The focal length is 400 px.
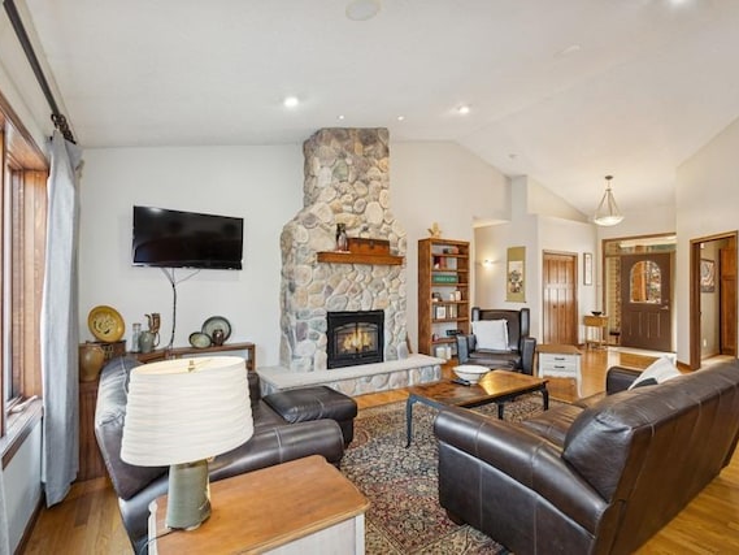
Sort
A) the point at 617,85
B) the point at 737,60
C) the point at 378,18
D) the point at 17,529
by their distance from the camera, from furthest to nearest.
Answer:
the point at 617,85, the point at 737,60, the point at 378,18, the point at 17,529

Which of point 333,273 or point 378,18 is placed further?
point 333,273

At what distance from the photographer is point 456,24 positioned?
9.47ft

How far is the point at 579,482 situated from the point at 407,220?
5.20 metres

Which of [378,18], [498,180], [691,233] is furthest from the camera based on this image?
[498,180]

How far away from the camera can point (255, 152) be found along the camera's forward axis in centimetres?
508

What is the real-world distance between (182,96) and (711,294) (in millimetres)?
8971

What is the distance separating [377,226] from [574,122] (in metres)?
3.28

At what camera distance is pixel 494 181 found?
7487 mm

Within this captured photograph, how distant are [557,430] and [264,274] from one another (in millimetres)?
3809

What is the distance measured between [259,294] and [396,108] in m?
2.75

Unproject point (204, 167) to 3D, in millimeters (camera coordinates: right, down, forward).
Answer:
(-1904, -1280, 4750)

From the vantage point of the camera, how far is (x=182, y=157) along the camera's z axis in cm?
462

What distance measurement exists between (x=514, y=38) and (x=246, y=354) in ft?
14.1

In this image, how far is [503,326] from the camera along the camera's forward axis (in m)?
5.28

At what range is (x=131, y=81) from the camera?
293 cm

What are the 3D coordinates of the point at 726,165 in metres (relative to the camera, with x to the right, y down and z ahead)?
(4.80, -1.50, 5.19)

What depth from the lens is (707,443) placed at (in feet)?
6.51

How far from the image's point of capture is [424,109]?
15.5 feet

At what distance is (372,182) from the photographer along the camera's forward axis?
17.6ft

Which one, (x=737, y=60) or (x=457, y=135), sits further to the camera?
(x=457, y=135)

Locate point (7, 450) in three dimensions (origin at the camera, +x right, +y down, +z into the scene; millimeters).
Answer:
(-1723, 823, 1996)

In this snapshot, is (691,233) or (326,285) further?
(691,233)
